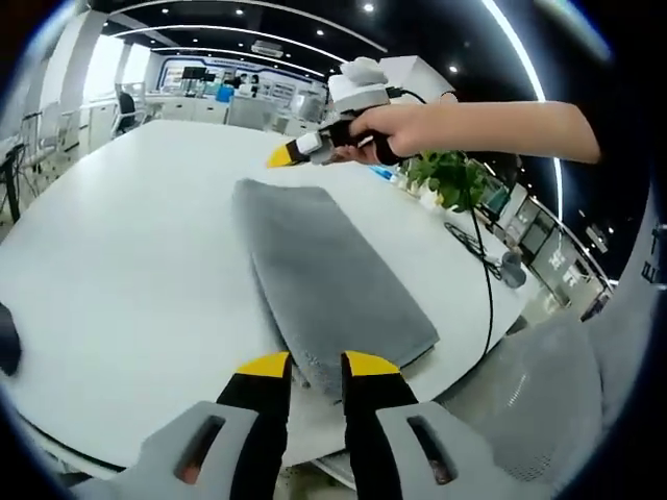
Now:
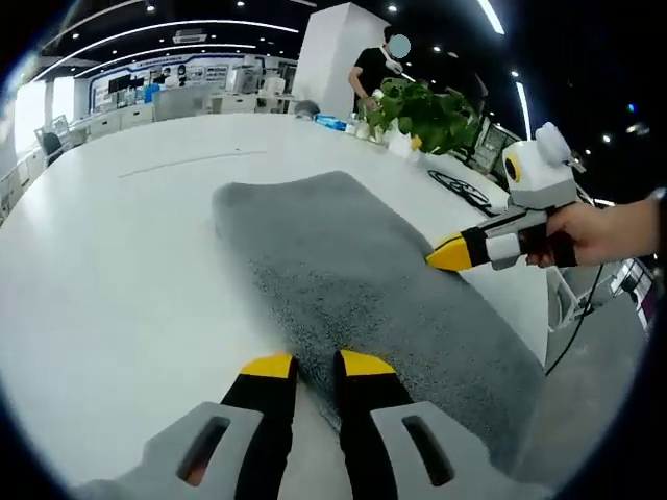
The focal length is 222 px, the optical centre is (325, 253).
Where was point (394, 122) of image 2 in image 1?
[427, 180]
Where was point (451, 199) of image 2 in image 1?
[455, 247]
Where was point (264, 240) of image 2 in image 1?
[344, 220]
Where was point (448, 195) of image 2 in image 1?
[454, 244]
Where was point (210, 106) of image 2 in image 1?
[275, 124]
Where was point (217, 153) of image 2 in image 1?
[305, 172]
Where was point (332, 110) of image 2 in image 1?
hidden
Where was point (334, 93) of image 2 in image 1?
hidden
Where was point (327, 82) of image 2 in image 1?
hidden
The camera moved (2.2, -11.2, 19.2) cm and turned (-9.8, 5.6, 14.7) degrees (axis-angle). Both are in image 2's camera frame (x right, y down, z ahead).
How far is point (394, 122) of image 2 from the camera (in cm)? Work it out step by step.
In image 1: (427, 180)
Lens distortion: too large to triangulate
Depth by eye ~ 56.6 cm
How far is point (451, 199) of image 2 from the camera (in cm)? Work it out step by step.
In image 1: (455, 247)
Lens distortion: too large to triangulate
Depth by eye ~ 46.2 cm
